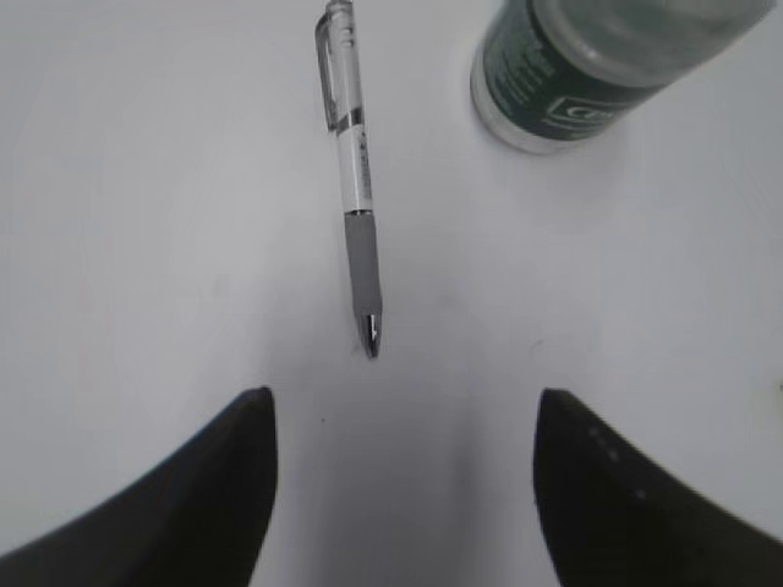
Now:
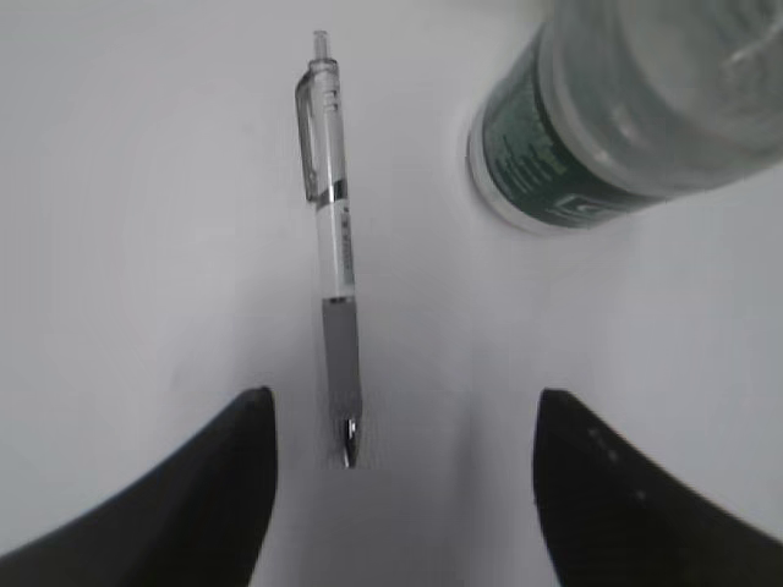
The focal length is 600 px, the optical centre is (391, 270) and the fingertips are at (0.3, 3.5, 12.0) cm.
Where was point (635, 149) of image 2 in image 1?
[620, 40]
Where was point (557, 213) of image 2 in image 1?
[552, 122]
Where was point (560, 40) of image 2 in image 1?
out of view
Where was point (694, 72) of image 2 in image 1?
out of view
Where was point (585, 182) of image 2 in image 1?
[573, 80]
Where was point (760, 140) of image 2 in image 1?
[717, 11]
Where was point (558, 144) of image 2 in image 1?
[548, 46]
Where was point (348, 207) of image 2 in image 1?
[365, 132]
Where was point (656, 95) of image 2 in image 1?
out of view
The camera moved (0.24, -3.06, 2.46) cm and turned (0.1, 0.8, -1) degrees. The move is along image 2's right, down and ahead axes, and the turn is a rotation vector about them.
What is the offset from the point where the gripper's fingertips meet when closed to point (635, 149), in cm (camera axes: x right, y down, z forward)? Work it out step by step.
Match in image 1: (620, 40)
Lens distortion: small
Corrected for the turn = (620, 40) rotated by (-0.1, -0.8, 1) degrees = (614, 46)
Shift in y = 46 − 149 = -103 px
Pixels from centre = 46 − 270 = -224 px
Depth = (focal length × move down − pixels from centre × move ahead) ÷ shift = (600 × (-3.06) − (-224) × 2.46) ÷ (-103) = (-1836 − (-551.04)) ÷ (-103) = -1284.96 ÷ (-103) = 12.5 cm
Right of the camera = (x − centre x) × depth ÷ focal length = (635 − 391) × 12.5 ÷ 600 = 5.1 cm
Down from the camera = (y − centre y) × depth ÷ focal length = (149 − 270) × 12.5 ÷ 600 = -2.5 cm
From the fingertips = (right, down, depth) − fingertips = (5.1, -2.5, 12.5) − (0.3, 3.5, 12.0) = (4.8, -6.0, 0.5) cm
Between the fingers? no
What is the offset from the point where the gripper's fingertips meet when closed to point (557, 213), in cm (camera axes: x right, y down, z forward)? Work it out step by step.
Match in image 1: (552, 122)
Lens distortion: small
Corrected for the turn = (552, 122) rotated by (-0.1, -0.8, 1) degrees = (546, 126)
Shift in y = 126 − 213 = -87 px
Pixels from centre = 126 − 270 = -144 px
Depth = (focal length × move down − pixels from centre × move ahead) ÷ shift = (600 × (-3.06) − (-144) × 2.46) ÷ (-87) = (-1836 − (-354.24)) ÷ (-87) = -1481.76 ÷ (-87) = 17.0 cm
Right of the camera = (x − centre x) × depth ÷ focal length = (557 − 391) × 17.0 ÷ 600 = 4.7 cm
Down from the camera = (y − centre y) × depth ÷ focal length = (213 − 270) × 17.0 ÷ 600 = -1.6 cm
From the fingertips = (right, down, depth) − fingertips = (4.7, -1.6, 17.0) − (0.3, 3.5, 12.0) = (4.4, -5.1, 5.0) cm
Between the fingers? no
